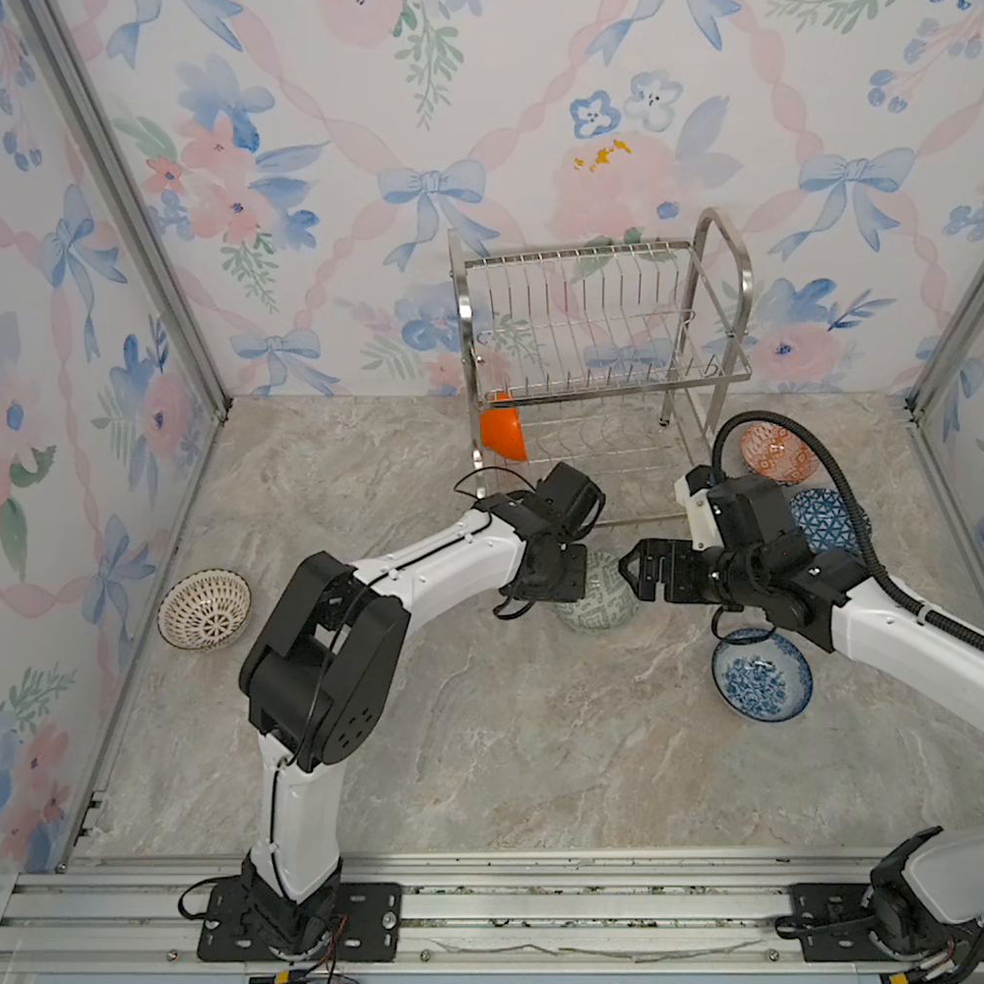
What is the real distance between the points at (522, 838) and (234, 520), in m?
0.605
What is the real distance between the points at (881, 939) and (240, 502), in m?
0.961
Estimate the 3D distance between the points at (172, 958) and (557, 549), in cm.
56.5
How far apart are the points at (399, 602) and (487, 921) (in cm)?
44.6
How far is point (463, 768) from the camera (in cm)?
85.7
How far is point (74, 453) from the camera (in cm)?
87.5
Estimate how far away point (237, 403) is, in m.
1.237
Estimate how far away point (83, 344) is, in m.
0.903
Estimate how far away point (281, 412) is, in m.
1.217
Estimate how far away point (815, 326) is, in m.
1.145
